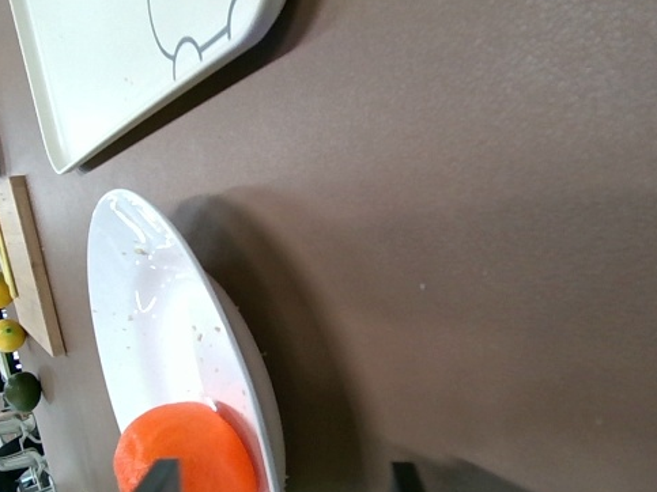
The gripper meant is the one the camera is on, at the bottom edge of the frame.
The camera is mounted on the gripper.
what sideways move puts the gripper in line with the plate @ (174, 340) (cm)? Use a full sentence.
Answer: In the left-right direction, the plate @ (174, 340) is displaced from the claw by 7.7 cm left.
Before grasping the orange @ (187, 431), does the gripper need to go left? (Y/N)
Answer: Y
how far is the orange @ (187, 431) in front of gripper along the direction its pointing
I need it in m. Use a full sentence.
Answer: The gripper's remaining advance to be level with the orange @ (187, 431) is 0.088 m.
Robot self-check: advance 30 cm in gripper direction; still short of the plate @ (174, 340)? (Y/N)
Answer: N
